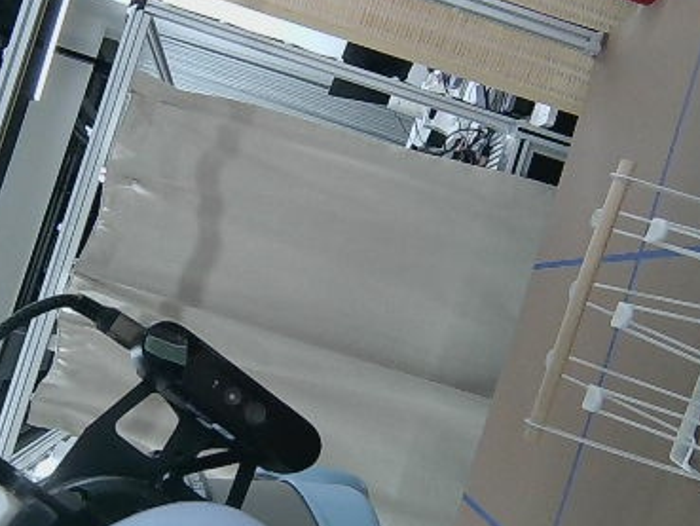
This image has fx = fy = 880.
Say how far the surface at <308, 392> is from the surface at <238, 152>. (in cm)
I get 58.8 centimetres.
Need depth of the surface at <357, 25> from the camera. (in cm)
Roughly 199.1 centimetres.
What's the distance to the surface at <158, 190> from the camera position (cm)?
That's 205.1 centimetres.
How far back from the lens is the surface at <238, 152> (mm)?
2076 millimetres, roughly.
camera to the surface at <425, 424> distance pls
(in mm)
Roughly 2019 millimetres.
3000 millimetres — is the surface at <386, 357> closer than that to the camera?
Yes
